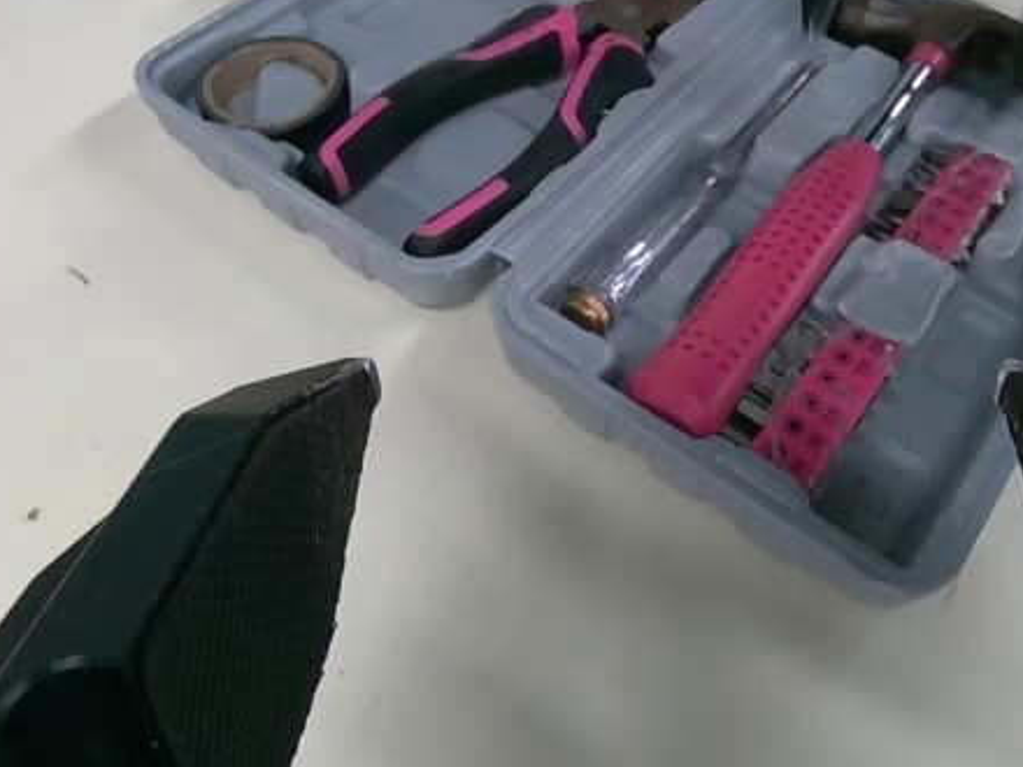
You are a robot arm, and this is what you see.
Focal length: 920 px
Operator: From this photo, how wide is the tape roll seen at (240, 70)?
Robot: Close to 1.7 inches.
